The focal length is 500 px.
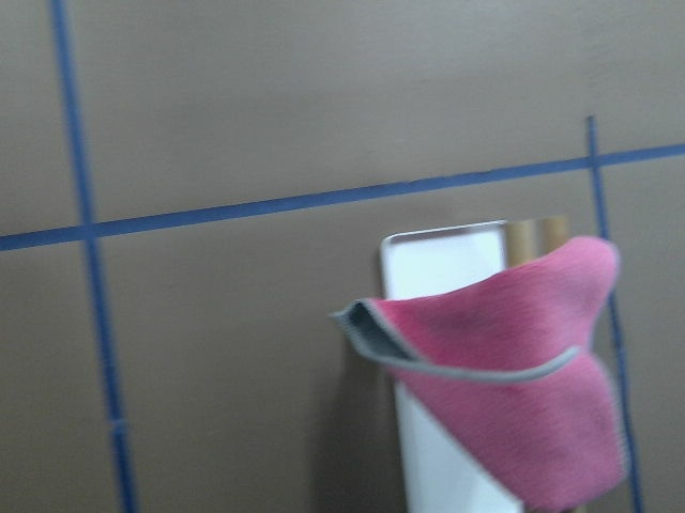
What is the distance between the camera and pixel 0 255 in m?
0.331

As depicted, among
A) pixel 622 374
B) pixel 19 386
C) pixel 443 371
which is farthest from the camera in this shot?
pixel 622 374

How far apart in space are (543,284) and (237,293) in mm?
209

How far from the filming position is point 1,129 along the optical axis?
331 mm

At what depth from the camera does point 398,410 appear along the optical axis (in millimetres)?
386

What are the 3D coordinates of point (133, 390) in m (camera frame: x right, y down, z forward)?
(-0.146, 0.092, 0.347)

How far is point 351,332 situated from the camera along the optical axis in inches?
14.69

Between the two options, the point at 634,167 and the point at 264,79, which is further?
the point at 634,167

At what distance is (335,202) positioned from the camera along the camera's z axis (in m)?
0.378

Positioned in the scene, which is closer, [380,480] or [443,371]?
[443,371]

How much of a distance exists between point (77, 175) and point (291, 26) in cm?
18.8

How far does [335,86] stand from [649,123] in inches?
11.04

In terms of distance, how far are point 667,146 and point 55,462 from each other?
547mm

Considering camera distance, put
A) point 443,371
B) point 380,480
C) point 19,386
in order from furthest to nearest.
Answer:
1. point 380,480
2. point 19,386
3. point 443,371

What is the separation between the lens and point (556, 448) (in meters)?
0.258

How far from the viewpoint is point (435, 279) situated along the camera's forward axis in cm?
39.2

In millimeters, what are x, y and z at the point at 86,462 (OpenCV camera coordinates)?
(-176, 139, 340)

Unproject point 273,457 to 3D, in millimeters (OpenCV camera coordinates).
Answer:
(-51, 146, 366)

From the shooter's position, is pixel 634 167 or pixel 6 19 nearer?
pixel 6 19

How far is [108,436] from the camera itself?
34.3 centimetres

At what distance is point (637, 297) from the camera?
1.416ft

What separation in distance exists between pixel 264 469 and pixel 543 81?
0.380 m

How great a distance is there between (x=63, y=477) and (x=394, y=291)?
0.265 m
